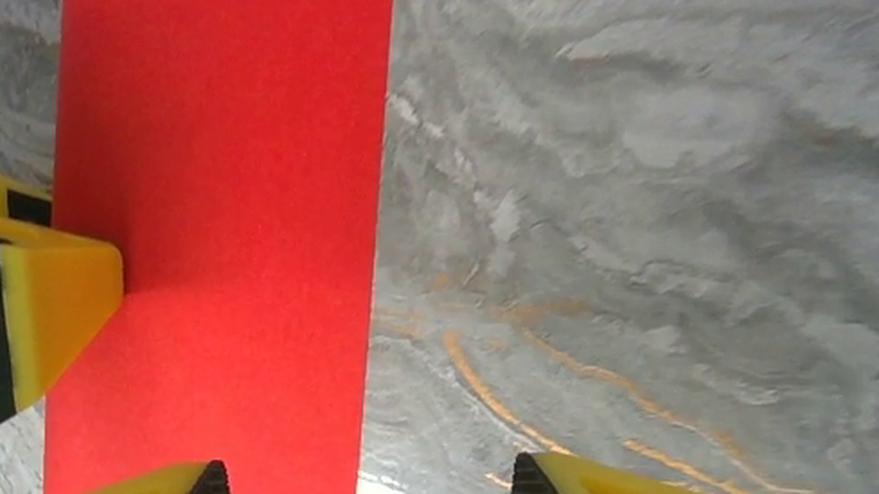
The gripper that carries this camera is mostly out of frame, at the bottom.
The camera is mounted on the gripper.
### In the end effector's frame, what displacement reaches the red paper sheet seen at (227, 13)?
A: 33 millimetres right; 46 millimetres up; 104 millimetres forward
B: 33 millimetres right; 46 millimetres down; 104 millimetres forward
C: 33 millimetres left; 46 millimetres down; 104 millimetres forward
D: 33 millimetres left; 46 millimetres up; 104 millimetres forward
D

